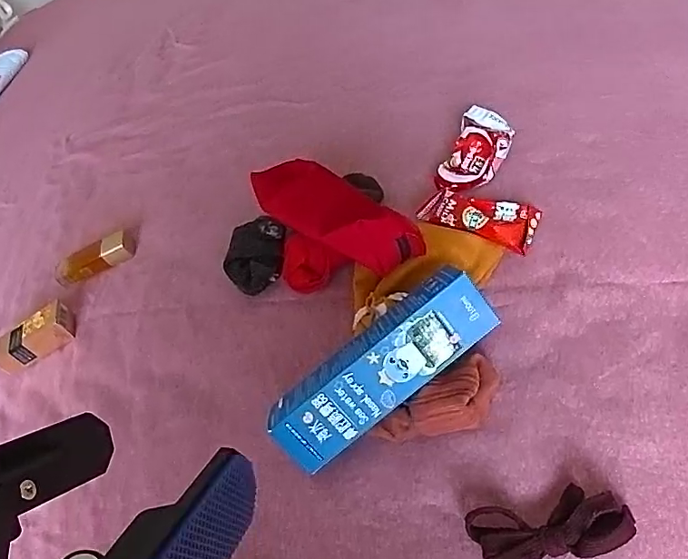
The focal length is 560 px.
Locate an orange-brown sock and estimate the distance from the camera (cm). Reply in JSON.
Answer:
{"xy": [450, 407], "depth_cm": 37.6}

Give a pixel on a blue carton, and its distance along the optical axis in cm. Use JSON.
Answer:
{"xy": [384, 380], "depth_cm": 37.8}

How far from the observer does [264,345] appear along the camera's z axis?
0.507m

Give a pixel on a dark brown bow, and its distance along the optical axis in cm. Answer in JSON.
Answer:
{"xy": [550, 530], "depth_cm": 32.1}

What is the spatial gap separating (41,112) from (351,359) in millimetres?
1072

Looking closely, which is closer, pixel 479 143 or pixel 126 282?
pixel 479 143

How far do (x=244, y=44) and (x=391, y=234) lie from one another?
0.621 m

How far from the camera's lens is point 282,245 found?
52.9 cm

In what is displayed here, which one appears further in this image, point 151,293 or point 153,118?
point 153,118

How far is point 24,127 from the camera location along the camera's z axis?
42.46 inches

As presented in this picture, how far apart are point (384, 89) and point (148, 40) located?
2.213 feet

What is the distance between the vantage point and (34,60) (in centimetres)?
137.2

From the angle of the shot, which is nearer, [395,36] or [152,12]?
[395,36]

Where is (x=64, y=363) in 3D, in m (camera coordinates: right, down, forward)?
(-0.332, 0.092, 0.596)

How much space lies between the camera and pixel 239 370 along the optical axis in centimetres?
50.1

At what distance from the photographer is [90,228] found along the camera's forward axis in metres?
0.729

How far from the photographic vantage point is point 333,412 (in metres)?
0.380

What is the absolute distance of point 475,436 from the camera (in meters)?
0.392

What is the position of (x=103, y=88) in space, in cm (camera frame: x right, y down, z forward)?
(-49.4, -37.1, 100.3)

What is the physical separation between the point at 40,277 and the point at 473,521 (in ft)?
2.171
